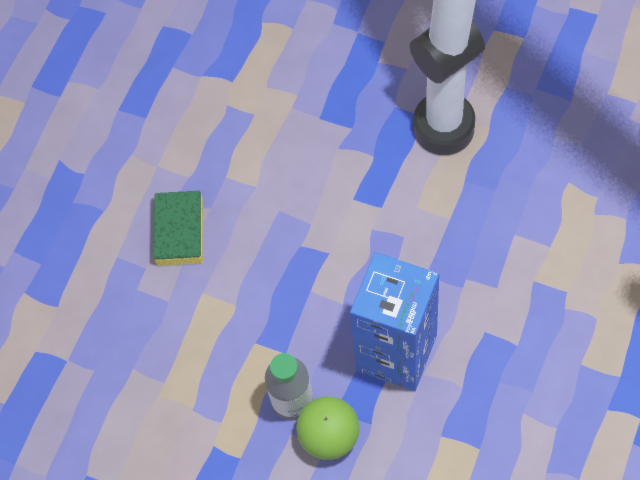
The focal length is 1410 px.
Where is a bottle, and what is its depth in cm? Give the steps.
Location: (288, 386)
Endpoints: (268, 392), (309, 380)
Size in the image = √((309 − 268)² + (392 − 380)²) = 43 px
Real size ≈ 4.8 cm
Distance = focal length × real size ÷ size in the image = 1410 × 4.8 ÷ 43 = 157.4 cm
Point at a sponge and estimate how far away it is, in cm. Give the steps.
Location: (178, 228)
Endpoints: (178, 192), (178, 264)
Size in the image = 264 − 192 = 72 px
Real size ≈ 9.3 cm
Distance = focal length × real size ÷ size in the image = 1410 × 9.3 ÷ 72 = 182.1 cm
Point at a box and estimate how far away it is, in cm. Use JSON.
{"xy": [395, 320], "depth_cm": 150.7}
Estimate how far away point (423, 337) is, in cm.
157.5
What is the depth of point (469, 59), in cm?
162.6
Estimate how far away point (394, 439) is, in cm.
165.2
